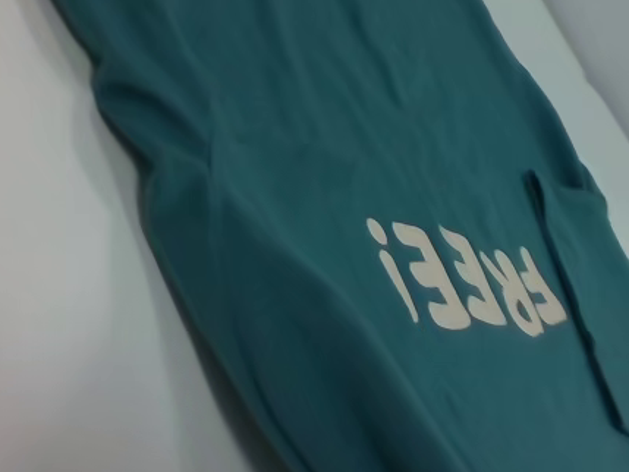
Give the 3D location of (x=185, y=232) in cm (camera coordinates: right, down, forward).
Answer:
(-3.9, -0.1, 27.0)

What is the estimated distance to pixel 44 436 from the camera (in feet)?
0.678

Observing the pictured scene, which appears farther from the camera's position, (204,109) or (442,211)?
(442,211)

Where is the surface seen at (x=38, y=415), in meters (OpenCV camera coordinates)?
(-0.063, 0.041, 0.209)

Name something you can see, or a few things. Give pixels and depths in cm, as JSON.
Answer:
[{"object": "shirt", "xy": [317, 84], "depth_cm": 40.5}]

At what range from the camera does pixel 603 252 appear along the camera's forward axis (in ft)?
1.891

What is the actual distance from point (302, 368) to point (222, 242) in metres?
0.045

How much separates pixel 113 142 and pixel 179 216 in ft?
0.116

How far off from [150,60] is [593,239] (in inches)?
14.45

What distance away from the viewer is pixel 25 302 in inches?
8.84

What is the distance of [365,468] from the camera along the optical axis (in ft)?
0.822

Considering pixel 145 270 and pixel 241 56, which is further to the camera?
pixel 241 56

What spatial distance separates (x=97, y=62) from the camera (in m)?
0.299

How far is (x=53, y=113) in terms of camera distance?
27.2 cm

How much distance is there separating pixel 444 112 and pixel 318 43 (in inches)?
4.31

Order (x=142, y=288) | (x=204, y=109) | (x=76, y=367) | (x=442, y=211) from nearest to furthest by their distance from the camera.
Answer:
(x=76, y=367), (x=142, y=288), (x=204, y=109), (x=442, y=211)

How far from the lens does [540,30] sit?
89.9cm

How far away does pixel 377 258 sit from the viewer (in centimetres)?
36.4
